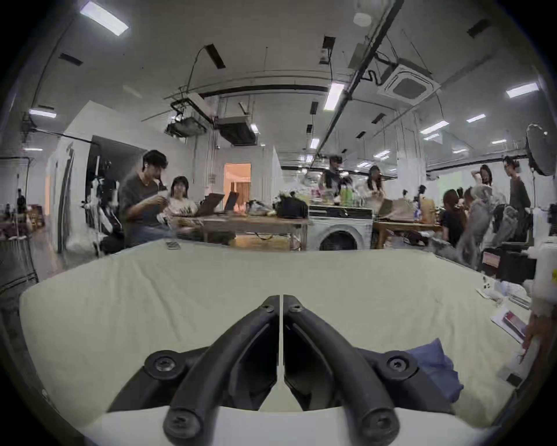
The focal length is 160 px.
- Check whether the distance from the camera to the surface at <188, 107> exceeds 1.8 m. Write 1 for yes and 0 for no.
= 1
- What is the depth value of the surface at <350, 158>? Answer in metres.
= 7.97
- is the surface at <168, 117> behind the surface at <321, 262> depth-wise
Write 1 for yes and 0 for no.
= 1
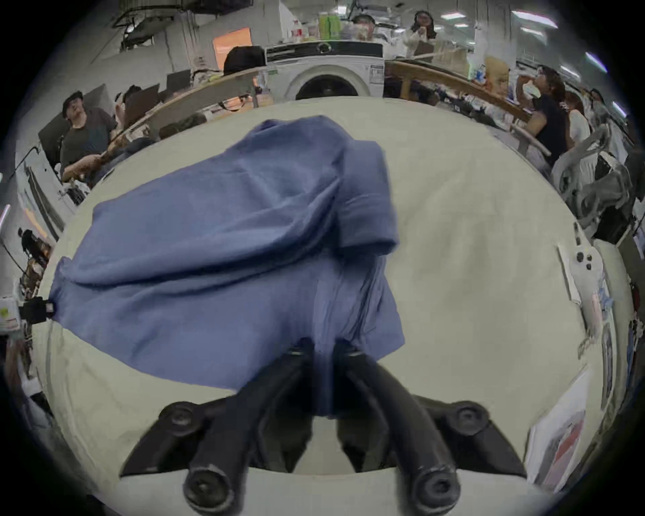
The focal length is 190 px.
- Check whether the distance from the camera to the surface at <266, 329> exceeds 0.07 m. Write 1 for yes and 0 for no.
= 1
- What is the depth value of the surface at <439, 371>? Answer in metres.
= 0.09
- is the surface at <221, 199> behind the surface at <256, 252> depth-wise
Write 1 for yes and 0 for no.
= 1
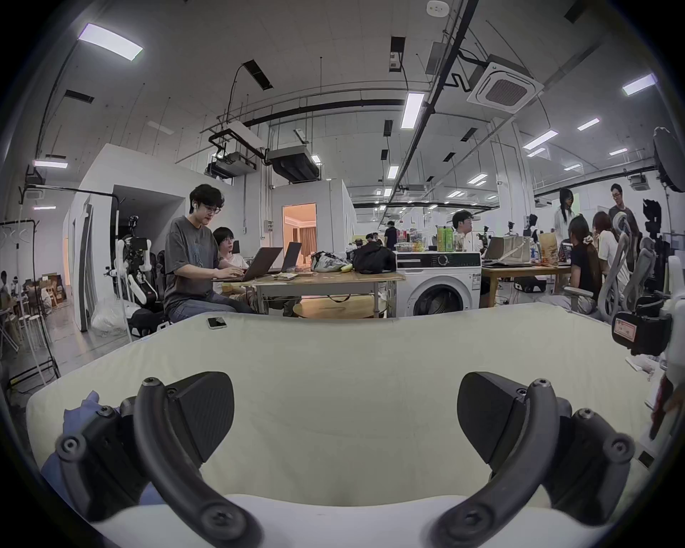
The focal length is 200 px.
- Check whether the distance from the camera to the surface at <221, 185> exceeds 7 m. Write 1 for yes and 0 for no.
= 0
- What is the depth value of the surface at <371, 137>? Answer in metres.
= 6.09
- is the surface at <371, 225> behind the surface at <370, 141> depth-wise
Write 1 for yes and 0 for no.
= 1
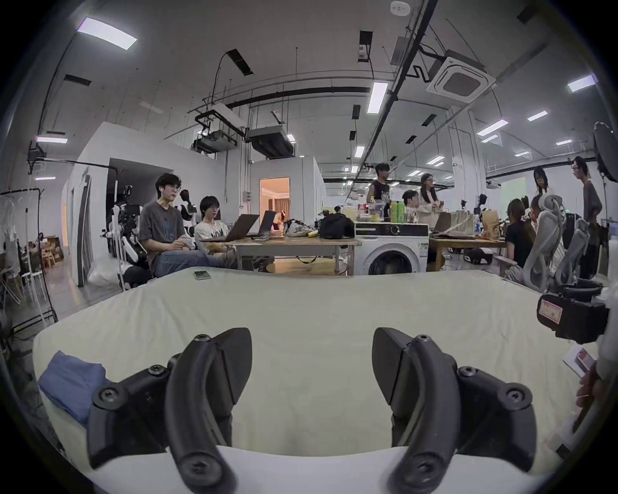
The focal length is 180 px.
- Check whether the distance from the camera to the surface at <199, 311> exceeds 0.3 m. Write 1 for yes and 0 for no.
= 1
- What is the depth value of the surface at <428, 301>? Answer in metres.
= 0.57
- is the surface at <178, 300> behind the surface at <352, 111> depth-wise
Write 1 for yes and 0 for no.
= 0
